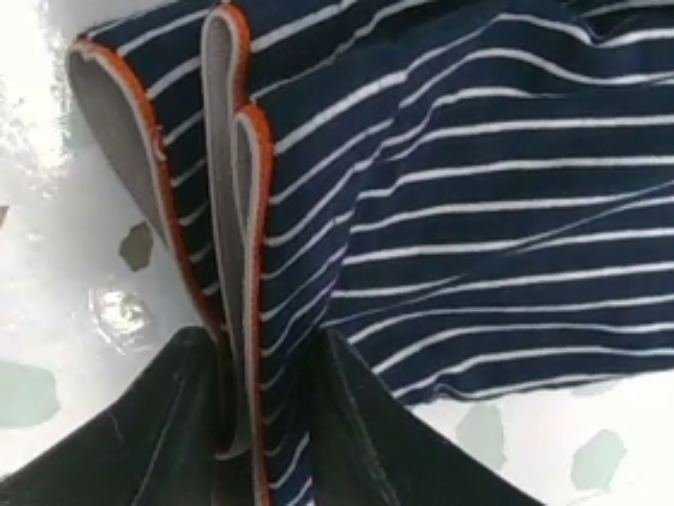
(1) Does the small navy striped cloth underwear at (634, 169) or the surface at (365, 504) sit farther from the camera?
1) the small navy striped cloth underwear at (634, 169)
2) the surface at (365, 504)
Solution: 1
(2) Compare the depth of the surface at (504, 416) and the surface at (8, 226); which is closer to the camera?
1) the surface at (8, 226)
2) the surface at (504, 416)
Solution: 1
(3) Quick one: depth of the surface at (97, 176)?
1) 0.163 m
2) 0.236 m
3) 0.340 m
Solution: 1
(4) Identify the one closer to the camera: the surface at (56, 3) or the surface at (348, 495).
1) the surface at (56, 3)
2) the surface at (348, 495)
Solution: 2
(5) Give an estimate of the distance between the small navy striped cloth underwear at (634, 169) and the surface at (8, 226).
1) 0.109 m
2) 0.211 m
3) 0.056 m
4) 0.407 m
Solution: 1
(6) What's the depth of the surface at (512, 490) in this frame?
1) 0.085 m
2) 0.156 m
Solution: 1
